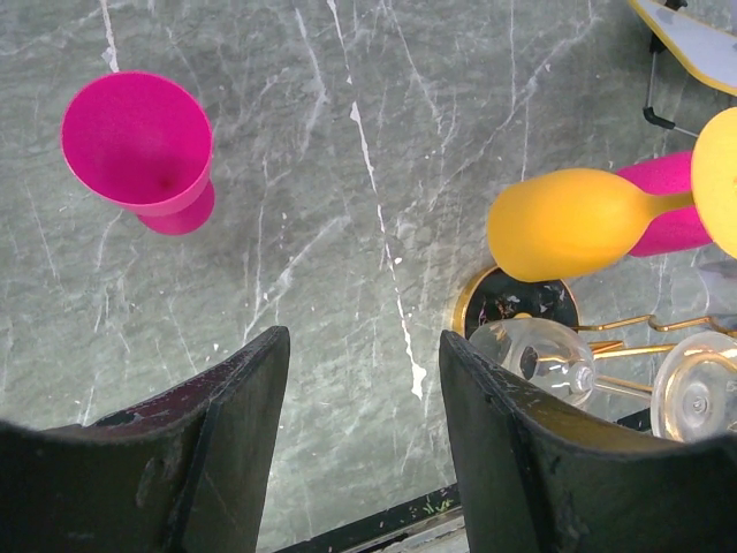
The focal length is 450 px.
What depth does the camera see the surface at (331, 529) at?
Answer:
around 0.456 m
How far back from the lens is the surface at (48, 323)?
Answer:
around 0.394 m
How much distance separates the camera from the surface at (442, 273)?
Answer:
around 0.502 m
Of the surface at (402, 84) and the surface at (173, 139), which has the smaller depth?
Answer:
the surface at (173, 139)
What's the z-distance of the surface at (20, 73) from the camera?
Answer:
around 0.396 m
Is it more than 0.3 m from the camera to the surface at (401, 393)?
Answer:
yep
